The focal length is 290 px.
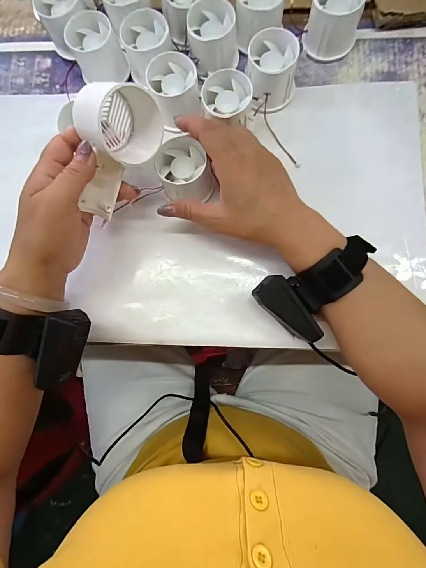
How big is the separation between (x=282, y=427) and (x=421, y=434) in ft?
0.588

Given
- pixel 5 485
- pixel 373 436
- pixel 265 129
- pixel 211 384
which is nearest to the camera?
pixel 5 485

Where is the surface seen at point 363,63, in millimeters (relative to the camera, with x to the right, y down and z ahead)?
(169, -248, 332)

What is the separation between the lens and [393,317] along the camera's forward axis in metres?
0.237

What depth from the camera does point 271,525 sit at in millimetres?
193

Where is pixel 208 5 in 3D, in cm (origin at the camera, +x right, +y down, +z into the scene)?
(-0.5, -29.1, 30.8)

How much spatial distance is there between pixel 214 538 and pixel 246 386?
0.297 meters

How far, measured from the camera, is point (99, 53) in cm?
31.8

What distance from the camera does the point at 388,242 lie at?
1.003ft

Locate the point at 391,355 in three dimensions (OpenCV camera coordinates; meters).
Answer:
(0.143, 0.057, 0.237)

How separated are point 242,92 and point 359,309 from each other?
0.243 metres

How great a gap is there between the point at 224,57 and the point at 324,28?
106 millimetres

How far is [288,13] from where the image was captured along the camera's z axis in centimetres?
33.4

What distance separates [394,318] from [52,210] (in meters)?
0.282

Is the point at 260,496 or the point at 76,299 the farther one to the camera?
the point at 76,299

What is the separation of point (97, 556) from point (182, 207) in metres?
0.261

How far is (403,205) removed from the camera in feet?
1.012

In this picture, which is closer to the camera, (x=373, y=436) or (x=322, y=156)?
(x=322, y=156)

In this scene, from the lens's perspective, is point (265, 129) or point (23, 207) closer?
point (23, 207)

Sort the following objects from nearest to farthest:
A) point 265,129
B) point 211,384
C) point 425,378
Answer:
1. point 425,378
2. point 265,129
3. point 211,384

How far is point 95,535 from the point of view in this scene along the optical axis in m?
0.193

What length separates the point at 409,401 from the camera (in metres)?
0.247

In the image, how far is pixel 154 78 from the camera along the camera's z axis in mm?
306
